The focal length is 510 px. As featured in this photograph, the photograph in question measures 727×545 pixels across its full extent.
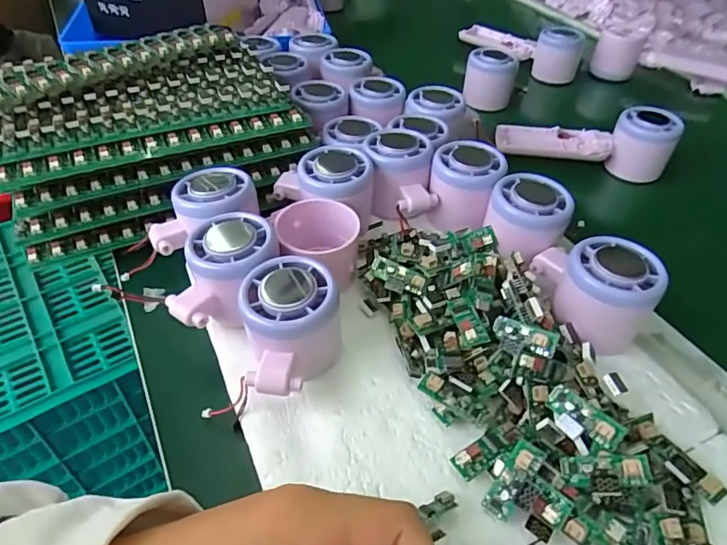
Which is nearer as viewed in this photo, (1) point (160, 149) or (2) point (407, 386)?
(2) point (407, 386)

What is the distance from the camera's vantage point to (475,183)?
36.5 centimetres

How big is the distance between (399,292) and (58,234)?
0.803ft

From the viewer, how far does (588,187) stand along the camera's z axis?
505 millimetres

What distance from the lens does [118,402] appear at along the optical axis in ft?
2.446

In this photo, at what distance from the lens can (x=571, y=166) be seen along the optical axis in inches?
19.58

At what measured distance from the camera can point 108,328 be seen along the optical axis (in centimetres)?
76.8

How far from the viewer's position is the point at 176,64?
430 mm

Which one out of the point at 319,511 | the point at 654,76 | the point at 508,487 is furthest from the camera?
the point at 654,76

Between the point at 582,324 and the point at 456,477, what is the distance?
127 millimetres

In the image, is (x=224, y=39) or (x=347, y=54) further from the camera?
(x=347, y=54)

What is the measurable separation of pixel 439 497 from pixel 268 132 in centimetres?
28.8

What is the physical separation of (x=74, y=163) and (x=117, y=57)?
0.111 metres

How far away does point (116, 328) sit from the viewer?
771mm

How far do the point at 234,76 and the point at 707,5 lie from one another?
2.500 ft

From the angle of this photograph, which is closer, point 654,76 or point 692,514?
point 692,514

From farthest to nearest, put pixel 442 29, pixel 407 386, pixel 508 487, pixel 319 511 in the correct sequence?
pixel 442 29
pixel 407 386
pixel 508 487
pixel 319 511

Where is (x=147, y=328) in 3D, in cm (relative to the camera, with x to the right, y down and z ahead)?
(-15.1, 3.9, 35.4)

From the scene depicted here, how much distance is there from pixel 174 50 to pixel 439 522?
409 mm

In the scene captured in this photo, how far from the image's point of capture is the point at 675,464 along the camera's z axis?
25.6 centimetres

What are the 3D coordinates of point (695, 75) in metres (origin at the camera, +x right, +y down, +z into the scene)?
(0.410, -0.244, 0.626)

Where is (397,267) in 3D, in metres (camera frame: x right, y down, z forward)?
(0.023, -0.003, 0.335)

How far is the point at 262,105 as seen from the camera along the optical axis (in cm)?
40.7
